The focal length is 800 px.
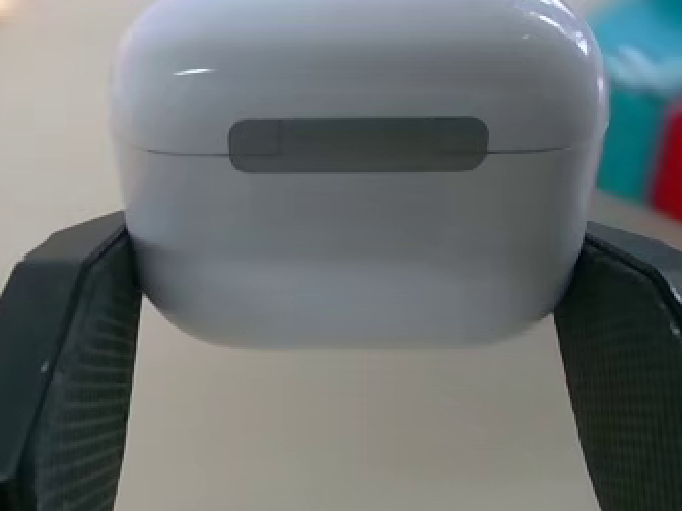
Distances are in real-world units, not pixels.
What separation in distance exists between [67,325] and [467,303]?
4.2cm

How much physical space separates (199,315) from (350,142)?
2.7cm

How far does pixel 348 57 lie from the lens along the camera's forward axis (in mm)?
78

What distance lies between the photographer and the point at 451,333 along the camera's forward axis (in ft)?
0.301

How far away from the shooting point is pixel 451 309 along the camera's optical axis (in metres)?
0.090

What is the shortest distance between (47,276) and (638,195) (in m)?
0.244

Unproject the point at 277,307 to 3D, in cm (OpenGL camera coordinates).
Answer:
(-0.7, -0.6, -9.0)

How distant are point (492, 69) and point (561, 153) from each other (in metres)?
0.011

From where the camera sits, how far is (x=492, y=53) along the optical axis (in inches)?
3.06

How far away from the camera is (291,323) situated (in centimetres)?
9.1

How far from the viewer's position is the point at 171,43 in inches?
3.11

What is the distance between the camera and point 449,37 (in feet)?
0.256

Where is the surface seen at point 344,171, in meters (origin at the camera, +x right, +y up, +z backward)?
(0.000, 0.009, -0.082)

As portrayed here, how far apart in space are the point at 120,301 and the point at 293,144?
0.083 ft

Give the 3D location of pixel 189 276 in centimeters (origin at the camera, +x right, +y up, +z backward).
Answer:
(-1.7, -0.2, -8.8)

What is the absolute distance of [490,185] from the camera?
0.270 ft

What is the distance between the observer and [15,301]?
0.072 meters

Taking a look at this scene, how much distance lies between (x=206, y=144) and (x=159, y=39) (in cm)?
1.2
